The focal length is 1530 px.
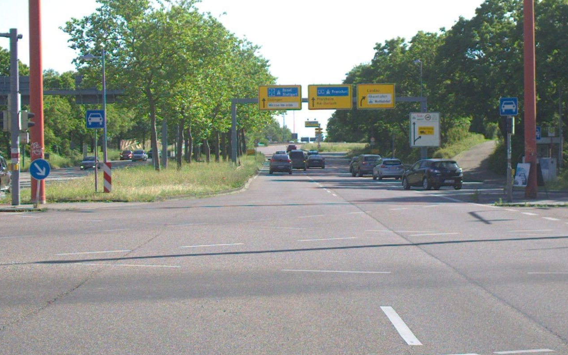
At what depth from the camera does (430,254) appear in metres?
23.8

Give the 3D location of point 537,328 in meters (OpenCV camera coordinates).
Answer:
(2.30, 1.36, 13.89)

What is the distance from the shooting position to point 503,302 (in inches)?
639

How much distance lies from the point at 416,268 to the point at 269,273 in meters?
2.11

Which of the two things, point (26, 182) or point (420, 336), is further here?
point (26, 182)

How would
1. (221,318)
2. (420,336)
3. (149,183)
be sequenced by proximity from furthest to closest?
1. (149,183)
2. (221,318)
3. (420,336)

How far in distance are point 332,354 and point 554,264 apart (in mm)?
9914

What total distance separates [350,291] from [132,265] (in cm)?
467

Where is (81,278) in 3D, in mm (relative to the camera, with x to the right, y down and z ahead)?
(-2511, 1240, 18872)

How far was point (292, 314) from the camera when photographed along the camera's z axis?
14.9 meters

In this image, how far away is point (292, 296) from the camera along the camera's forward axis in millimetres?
16708

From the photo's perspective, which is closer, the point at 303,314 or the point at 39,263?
the point at 303,314

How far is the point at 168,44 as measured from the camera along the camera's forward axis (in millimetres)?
79653

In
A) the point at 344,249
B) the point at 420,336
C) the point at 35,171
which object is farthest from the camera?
the point at 35,171

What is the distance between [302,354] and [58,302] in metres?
4.72

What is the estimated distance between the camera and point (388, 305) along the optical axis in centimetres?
1572

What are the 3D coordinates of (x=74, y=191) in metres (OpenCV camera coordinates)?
(-6.81, 0.44, 49.52)

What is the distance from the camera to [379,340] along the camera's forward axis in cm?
1299

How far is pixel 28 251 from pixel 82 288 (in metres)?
6.82

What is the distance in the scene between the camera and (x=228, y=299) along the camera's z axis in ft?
54.0

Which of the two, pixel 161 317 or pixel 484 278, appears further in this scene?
pixel 484 278

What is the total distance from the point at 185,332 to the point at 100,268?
286 inches

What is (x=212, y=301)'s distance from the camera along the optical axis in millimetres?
16172
